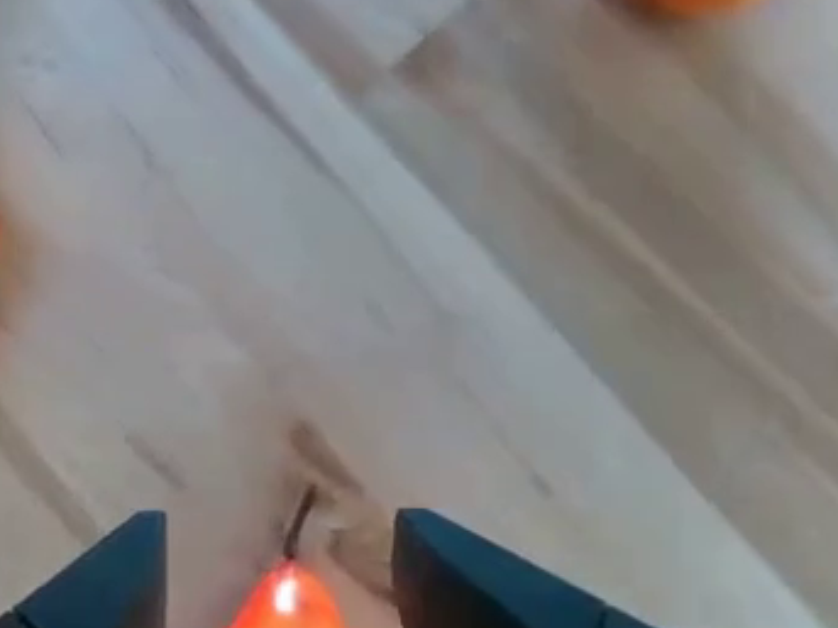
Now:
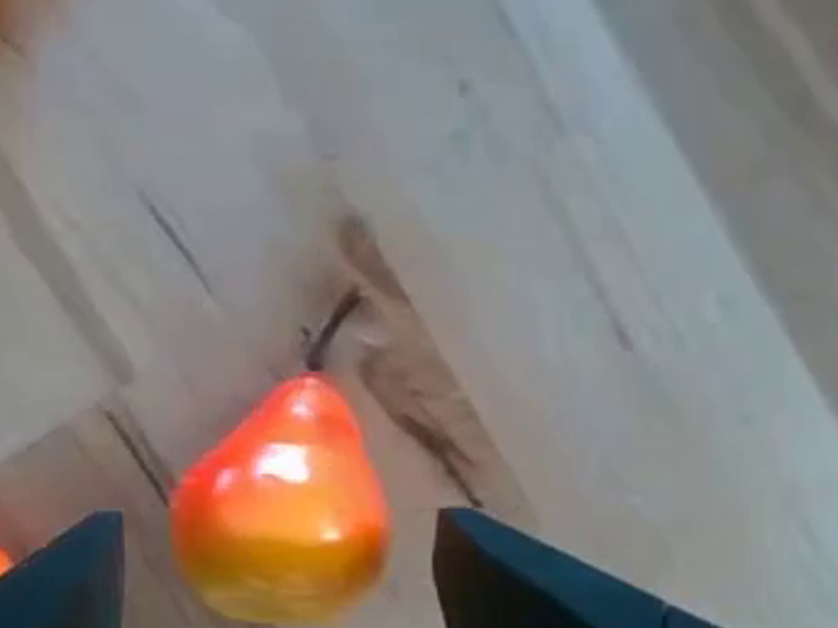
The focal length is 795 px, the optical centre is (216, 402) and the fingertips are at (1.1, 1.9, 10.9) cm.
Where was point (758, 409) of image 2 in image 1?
[669, 534]
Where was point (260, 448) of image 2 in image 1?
out of view
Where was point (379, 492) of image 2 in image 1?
out of view
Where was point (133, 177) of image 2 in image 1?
[112, 413]
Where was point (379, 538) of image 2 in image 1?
out of view
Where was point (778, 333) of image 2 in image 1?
[671, 469]
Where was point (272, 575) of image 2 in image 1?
out of view
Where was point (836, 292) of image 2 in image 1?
[711, 429]
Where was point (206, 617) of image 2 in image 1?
out of view
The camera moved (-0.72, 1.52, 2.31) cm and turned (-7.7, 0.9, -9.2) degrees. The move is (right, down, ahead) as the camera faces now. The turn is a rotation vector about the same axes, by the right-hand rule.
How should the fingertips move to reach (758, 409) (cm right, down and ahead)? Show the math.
In image 1: (669, 534)
Lens distortion: small
Without the rotation = (669, 534) rotated by (7.7, -0.9, 9.2) degrees = (627, 493)
Shift in x = 627 - 758 = -131 px
Pixels from centre = 627 - 216 = 411 px
Depth = (focal length * move right - pixels from centre * move ahead) / shift = (795 * (-0.72) - 411 * 2.31) / (-131) = (-572.4 - 949.41) / (-131) = -1521.81 / (-131) = 11.6 cm
Right of the camera = (x - centre x) * depth / focal length = (758 - 216) * 11.6 / 795 = 7.9 cm
Down from the camera = (y - centre y) * depth / focal length = (409 - 402) * 11.6 / 795 = 0.1 cm
Offset = (right, down, depth) - fingertips = (7.9, 0.1, 11.6) - (1.1, 1.9, 10.9) = (6.8, -1.8, 0.7) cm
Between the fingers? no
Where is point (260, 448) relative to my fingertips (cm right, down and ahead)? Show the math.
In image 1: out of view, so can't triangulate
Depth by eye: about 11.1 cm
Right of the camera = (x - centre x) * depth / focal length = (260 - 216) * 11.1 / 795 = 0.6 cm
Down from the camera = (y - centre y) * depth / focal length = (448 - 402) * 11.1 / 795 = 0.6 cm
Offset = (right, down, depth) - fingertips = (0.6, 0.6, 11.1) - (1.1, 1.9, 10.9) = (-0.5, -1.3, 0.2) cm
Between the fingers? maybe
